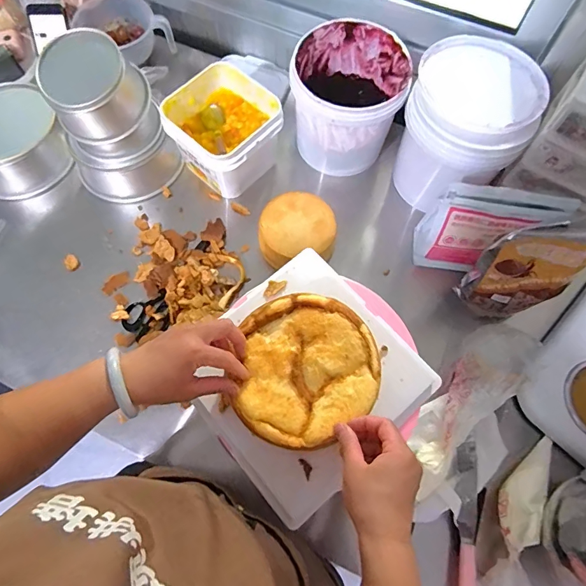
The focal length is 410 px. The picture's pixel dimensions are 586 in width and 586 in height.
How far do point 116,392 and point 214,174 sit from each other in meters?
0.446

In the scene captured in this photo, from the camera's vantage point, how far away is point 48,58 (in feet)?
2.106

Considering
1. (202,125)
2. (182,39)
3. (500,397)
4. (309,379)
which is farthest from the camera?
(182,39)

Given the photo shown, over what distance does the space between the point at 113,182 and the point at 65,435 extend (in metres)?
0.515

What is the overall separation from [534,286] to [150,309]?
24.03 inches

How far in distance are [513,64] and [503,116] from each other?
0.260 ft

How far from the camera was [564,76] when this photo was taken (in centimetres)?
63.9

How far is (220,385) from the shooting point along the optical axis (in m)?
0.469

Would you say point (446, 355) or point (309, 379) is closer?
point (309, 379)

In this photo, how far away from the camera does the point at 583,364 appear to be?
65.7 cm

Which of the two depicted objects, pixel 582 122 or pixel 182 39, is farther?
pixel 182 39

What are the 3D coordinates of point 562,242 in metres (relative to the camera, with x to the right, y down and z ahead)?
(0.355, -0.066, 0.546)

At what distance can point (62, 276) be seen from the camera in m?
0.739

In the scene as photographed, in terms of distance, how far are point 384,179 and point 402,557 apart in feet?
2.281

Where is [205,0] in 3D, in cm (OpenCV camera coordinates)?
(-17.6, -58.9, 83.4)

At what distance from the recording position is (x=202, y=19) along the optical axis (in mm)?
875

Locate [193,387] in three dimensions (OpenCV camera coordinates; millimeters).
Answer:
(-108, 102, 447)

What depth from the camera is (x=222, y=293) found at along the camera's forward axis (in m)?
0.735

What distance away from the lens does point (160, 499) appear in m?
0.346

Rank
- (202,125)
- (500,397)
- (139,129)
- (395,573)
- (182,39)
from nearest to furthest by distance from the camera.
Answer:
(395,573) → (500,397) → (139,129) → (202,125) → (182,39)

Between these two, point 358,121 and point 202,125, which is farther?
point 202,125

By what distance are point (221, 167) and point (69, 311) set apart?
1.175 feet

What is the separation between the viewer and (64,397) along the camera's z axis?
41.6 cm
